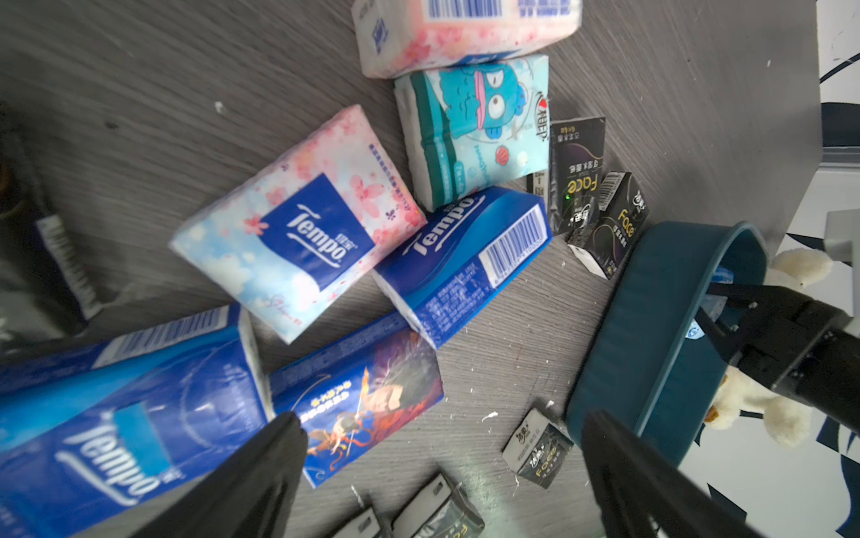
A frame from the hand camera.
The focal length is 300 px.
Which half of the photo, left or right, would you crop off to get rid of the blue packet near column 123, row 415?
left
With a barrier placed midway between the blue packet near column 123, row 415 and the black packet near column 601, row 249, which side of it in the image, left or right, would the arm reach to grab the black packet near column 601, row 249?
right
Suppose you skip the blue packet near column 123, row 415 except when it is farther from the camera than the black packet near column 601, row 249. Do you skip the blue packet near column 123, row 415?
yes
